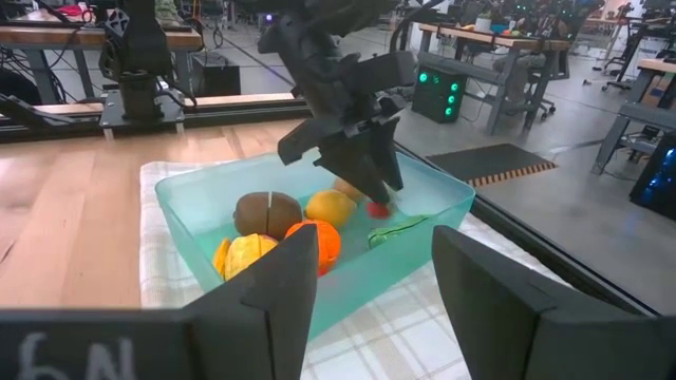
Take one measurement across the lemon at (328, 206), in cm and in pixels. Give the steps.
Actual size: about 4.6 cm
Opposite edges: (308, 199), (350, 214)
Apparent size = sqrt((350 - 308)^2 + (214 - 199)^2) = 45 px
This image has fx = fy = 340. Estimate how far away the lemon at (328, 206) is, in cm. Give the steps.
Distance = focal length * actual size / apparent size = 340 * 4.6 / 45 = 34.8 cm
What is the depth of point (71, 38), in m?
1.423
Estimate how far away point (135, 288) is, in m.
0.288
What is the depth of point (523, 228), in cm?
38.3
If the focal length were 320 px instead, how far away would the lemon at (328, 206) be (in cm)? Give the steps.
Distance = focal length * actual size / apparent size = 320 * 4.6 / 45 = 32.7 cm
